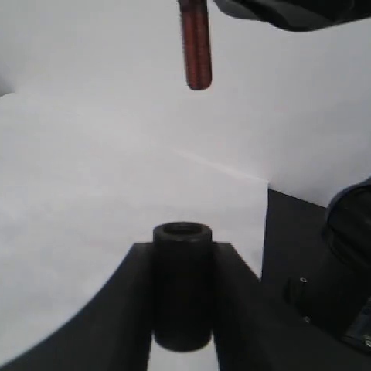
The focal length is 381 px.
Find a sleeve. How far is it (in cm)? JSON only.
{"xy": [182, 290], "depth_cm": 10.1}
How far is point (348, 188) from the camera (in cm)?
42.0
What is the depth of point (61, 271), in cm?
41.3
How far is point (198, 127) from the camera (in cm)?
74.5
